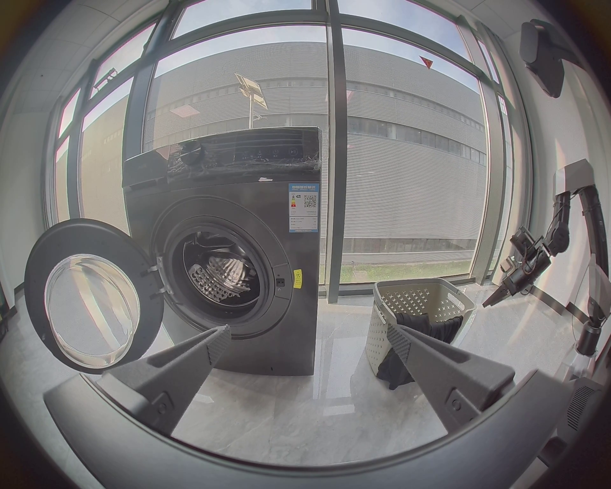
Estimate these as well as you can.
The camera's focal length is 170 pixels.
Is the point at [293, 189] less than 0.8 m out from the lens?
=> yes
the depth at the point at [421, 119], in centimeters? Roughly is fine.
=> about 80 cm
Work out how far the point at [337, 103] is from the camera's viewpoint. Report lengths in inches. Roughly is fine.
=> about 27 in
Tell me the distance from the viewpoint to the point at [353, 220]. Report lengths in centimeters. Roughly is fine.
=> about 104 cm
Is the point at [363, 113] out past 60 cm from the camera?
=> yes
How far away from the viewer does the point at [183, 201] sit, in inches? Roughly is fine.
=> about 14 in
